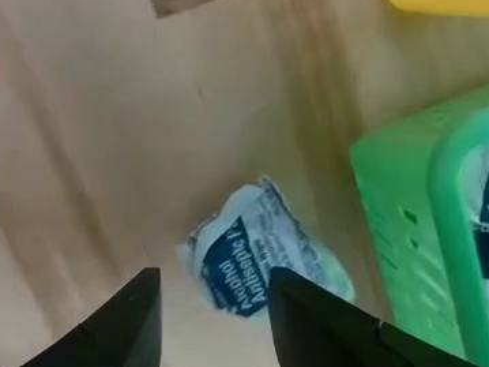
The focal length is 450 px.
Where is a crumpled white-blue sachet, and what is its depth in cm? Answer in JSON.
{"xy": [260, 262], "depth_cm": 11.3}
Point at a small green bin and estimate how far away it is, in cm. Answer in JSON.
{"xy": [403, 225], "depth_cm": 9.4}
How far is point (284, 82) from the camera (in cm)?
11.1
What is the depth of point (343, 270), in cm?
12.3
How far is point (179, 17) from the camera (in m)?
0.104
